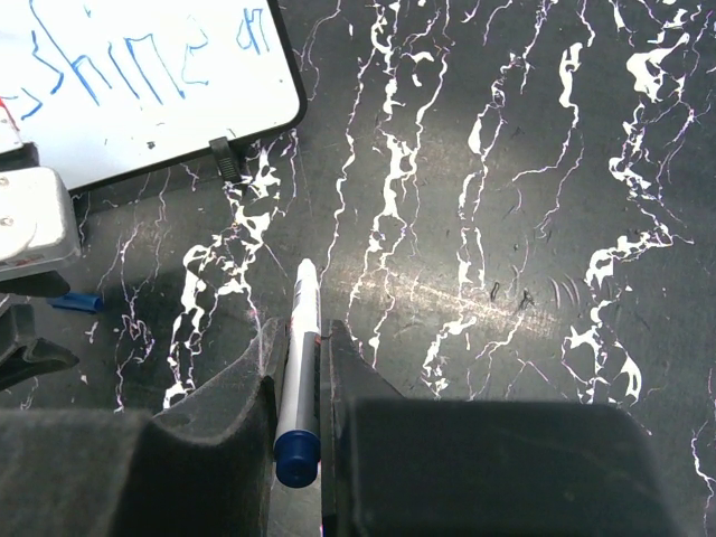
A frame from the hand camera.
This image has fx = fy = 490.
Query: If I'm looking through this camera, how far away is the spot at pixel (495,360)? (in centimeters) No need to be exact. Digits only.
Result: 33
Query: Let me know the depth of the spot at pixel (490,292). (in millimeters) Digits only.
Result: 340
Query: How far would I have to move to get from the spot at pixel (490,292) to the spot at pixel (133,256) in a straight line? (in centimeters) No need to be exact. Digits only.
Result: 27
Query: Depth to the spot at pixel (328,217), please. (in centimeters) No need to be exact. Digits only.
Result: 36
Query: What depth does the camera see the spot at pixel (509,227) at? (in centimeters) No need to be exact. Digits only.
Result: 35
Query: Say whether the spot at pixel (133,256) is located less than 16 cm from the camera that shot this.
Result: no
